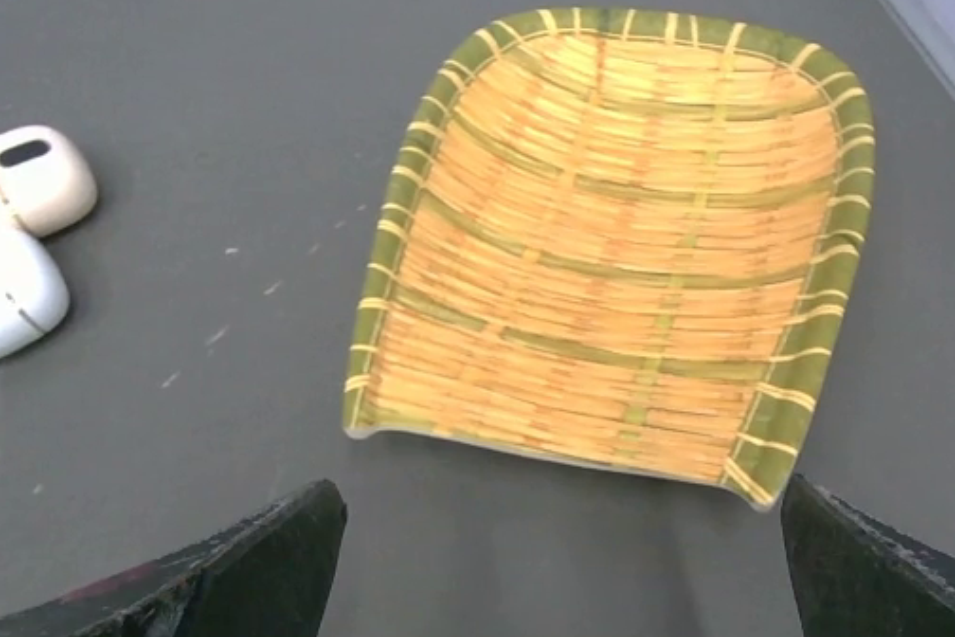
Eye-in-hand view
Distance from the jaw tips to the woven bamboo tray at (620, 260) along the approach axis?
0.134 meters

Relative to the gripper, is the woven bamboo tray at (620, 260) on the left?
Nope

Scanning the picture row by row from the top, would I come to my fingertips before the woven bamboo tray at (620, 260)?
Nope

